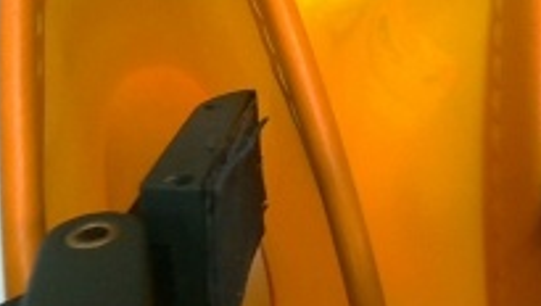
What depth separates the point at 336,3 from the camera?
23.7 cm

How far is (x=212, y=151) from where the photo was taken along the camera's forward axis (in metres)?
0.09

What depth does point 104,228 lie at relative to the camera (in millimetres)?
79

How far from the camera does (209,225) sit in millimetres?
79

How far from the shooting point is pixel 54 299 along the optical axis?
0.218ft

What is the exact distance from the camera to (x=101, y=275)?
70 mm

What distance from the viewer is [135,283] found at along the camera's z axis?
0.07 metres

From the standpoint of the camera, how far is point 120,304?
6.5cm

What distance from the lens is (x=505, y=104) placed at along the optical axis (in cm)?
9.3
